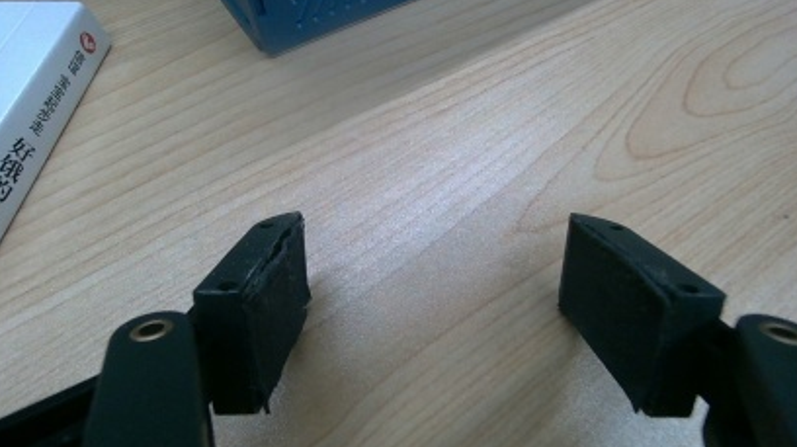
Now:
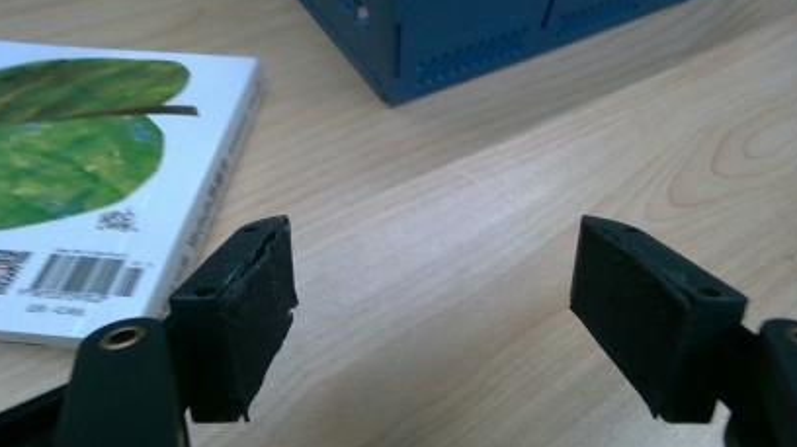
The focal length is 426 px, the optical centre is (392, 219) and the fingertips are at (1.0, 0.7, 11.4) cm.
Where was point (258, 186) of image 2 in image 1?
[82, 173]
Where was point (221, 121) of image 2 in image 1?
[18, 88]
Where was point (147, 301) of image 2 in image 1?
out of view
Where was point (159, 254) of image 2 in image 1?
out of view
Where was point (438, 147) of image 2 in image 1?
[326, 104]
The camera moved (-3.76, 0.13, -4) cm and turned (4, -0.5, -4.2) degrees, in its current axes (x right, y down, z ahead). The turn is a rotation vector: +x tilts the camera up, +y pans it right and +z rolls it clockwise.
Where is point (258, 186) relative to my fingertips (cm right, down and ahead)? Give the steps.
In image 1: (82, 173)
Lens distortion: small
With the camera's turn undone = (82, 173) rotated by (-4, 0.5, 4.2) degrees = (93, 181)
Parallax in x = 93 - 258 = -165 px
Pixels from centre = 93 - 392 = -299 px
Depth = (focal length × move right - pixels from centre × move ahead) / parallax = (426 × (-3.76) - (-299) × (-4)) / (-165) = (-1601.76 - 1196) / (-165) = -2797.76 / (-165) = 17.0 cm
Right of the camera = (x - centre x) × depth / focal length = (258 - 392) × 17.0 / 426 = -5.3 cm
Down from the camera = (y - centre y) × depth / focal length = (186 - 219) × 17.0 / 426 = -1.3 cm
From the fingertips = (right, down, depth) - fingertips = (-5.3, -1.3, 17.0) - (1.0, 0.7, 11.4) = (-6.3, -2.0, 5.6) cm
Between the fingers? no
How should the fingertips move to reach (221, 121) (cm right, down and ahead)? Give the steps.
In image 1: (18, 88)
Lens distortion: small
With the camera's turn undone = (18, 88) rotated by (-4, 0.5, 4.2) degrees = (41, 95)
Parallax in x = 41 - 221 = -180 px
Pixels from centre = 41 - 392 = -351 px
Depth = (focal length × move right - pixels from centre × move ahead) / parallax = (426 × (-3.76) - (-351) × (-4)) / (-180) = (-1601.76 - 1404) / (-180) = -3005.76 / (-180) = 16.7 cm
Right of the camera = (x - centre x) × depth / focal length = (221 - 392) × 16.7 / 426 = -6.7 cm
Down from the camera = (y - centre y) × depth / focal length = (121 - 219) × 16.7 / 426 = -3.8 cm
From the fingertips = (right, down, depth) - fingertips = (-6.7, -3.8, 16.7) - (1.0, 0.7, 11.4) = (-7.7, -4.5, 5.3) cm
Between the fingers? no
